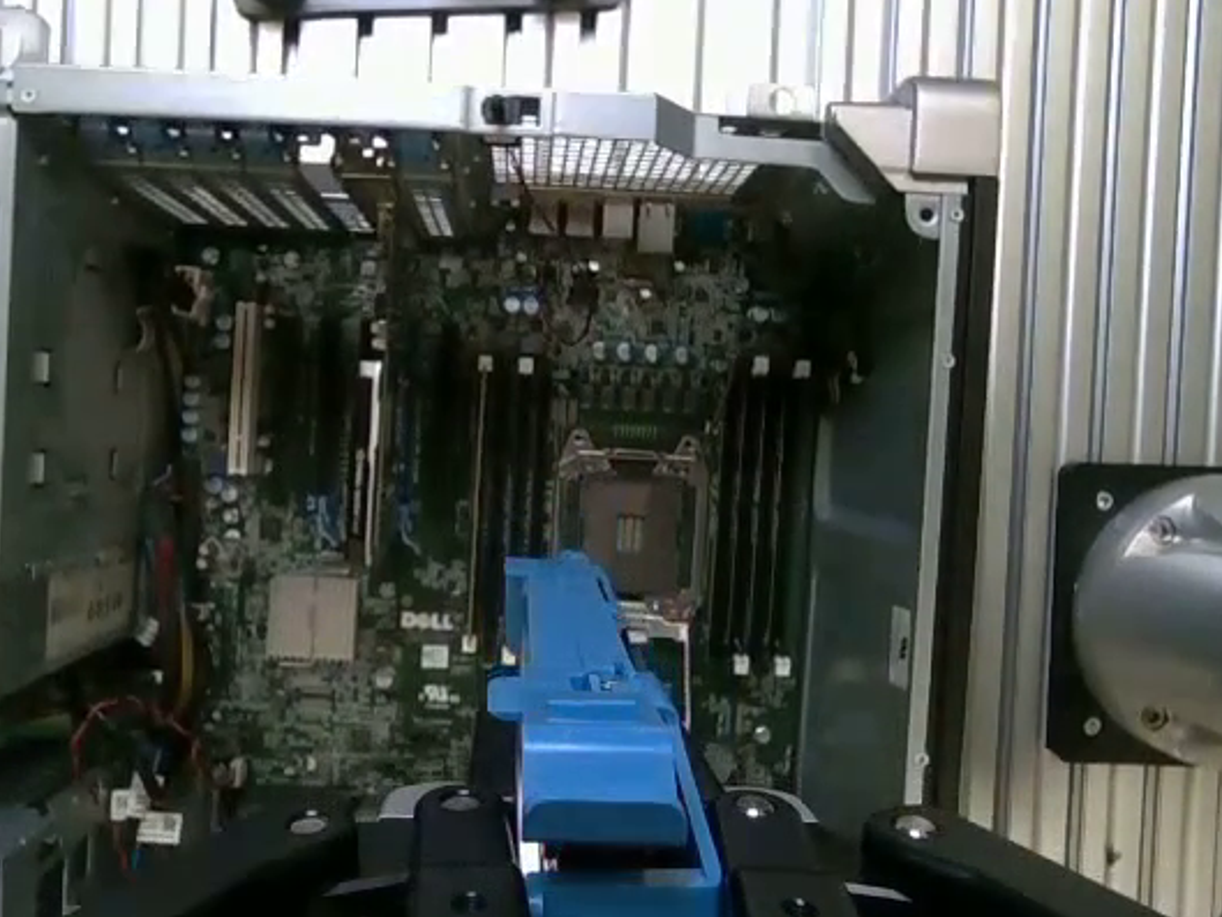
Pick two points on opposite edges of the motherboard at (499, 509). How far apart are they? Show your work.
Actual size ≈ 30.8 cm
Endpoints: (200, 514), (806, 505)
Apparent size = √((806 − 200)² + (514 − 505)²) = 606 px
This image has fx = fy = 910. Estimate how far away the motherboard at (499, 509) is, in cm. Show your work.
Distance from the camera = focal length × actual size / apparent size = 910 × 30.8 / 606 = 46.3 cm
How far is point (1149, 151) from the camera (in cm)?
47.5
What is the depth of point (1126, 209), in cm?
47.6
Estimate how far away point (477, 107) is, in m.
0.308
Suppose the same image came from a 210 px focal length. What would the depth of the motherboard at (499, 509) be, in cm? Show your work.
Distance from the camera = focal length × actual size / apparent size = 210 × 30.8 / 606 = 10.7 cm
